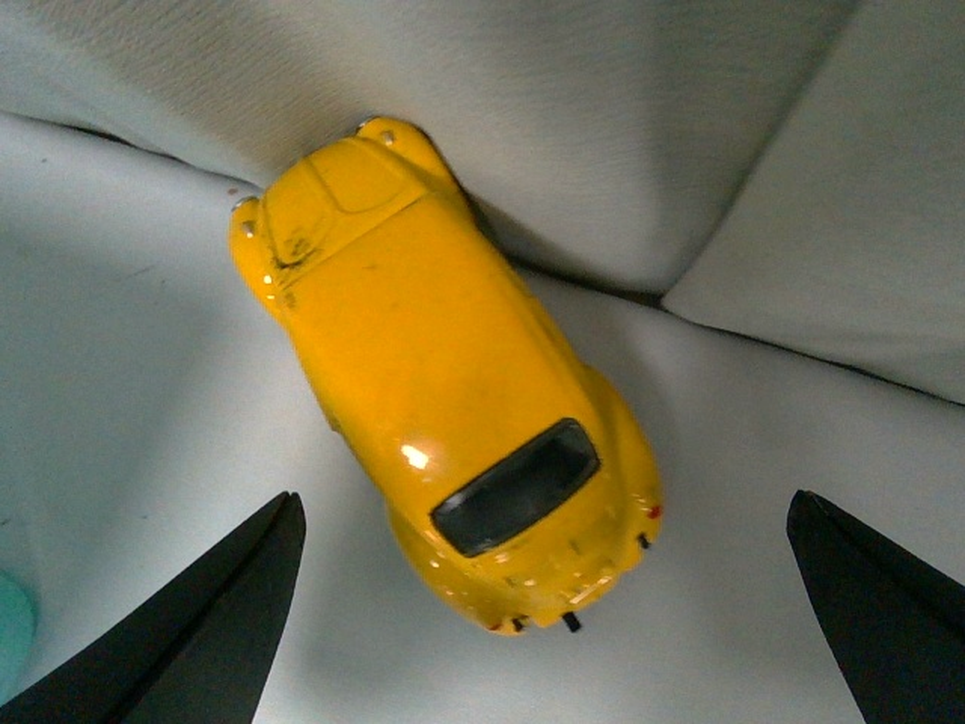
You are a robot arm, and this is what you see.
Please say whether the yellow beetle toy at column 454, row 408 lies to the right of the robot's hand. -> no
